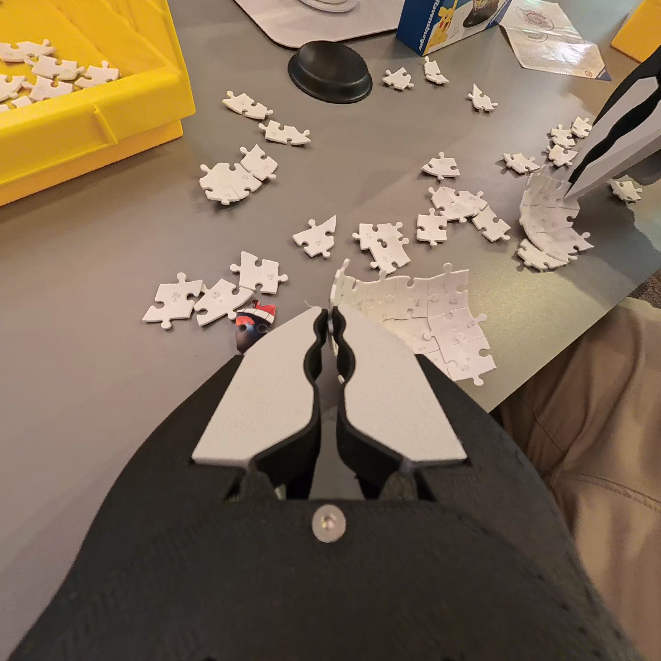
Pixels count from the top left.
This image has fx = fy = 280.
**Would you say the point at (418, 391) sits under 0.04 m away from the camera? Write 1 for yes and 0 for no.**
0

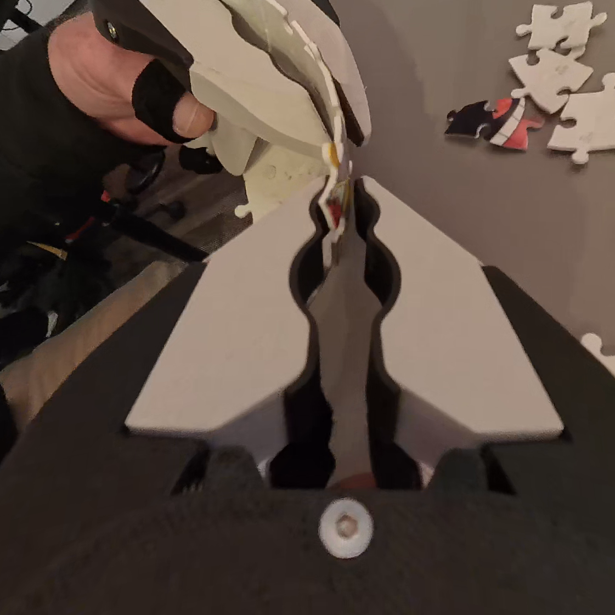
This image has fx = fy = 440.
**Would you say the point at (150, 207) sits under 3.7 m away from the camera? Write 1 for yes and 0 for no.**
1

